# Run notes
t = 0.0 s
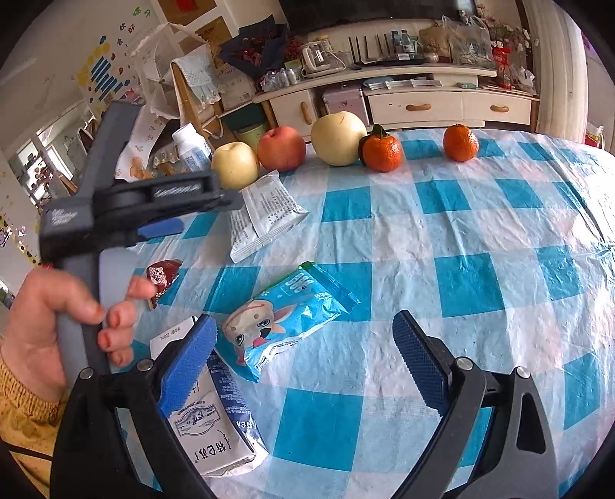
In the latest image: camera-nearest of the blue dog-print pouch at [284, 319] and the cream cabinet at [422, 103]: blue dog-print pouch
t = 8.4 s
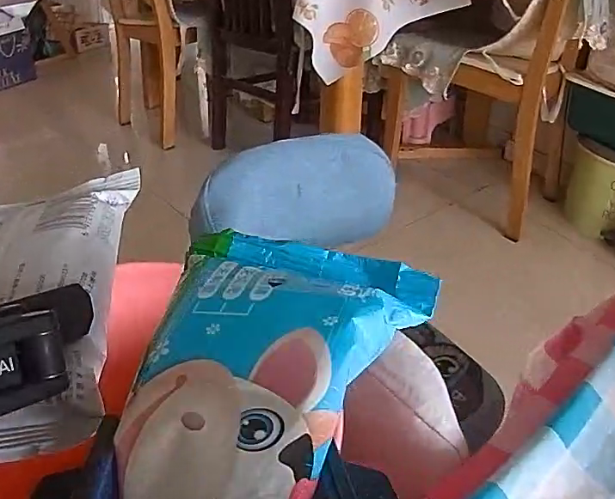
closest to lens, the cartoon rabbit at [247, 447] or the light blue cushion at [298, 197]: cartoon rabbit
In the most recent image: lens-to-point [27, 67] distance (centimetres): 253.1
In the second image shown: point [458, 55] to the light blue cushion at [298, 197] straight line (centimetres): 87.9
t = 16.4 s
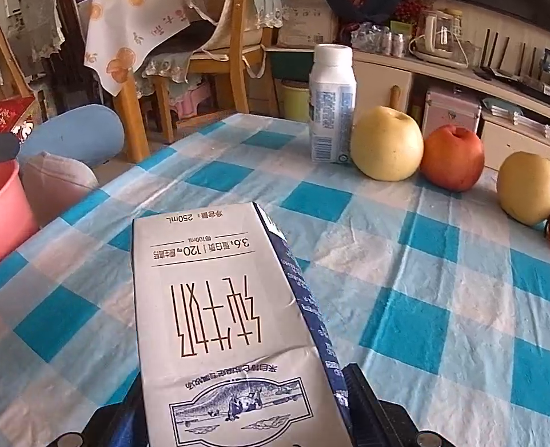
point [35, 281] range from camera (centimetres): 24.5
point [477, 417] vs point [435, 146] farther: point [435, 146]
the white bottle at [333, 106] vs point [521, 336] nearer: point [521, 336]
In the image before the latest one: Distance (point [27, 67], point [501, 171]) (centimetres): 246.2
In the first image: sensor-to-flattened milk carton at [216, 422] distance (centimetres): 11.8
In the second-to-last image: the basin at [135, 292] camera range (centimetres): 29.8
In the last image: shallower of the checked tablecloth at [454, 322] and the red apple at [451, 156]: checked tablecloth
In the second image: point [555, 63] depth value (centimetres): 130.5
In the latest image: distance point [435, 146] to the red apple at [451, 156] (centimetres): 2.1
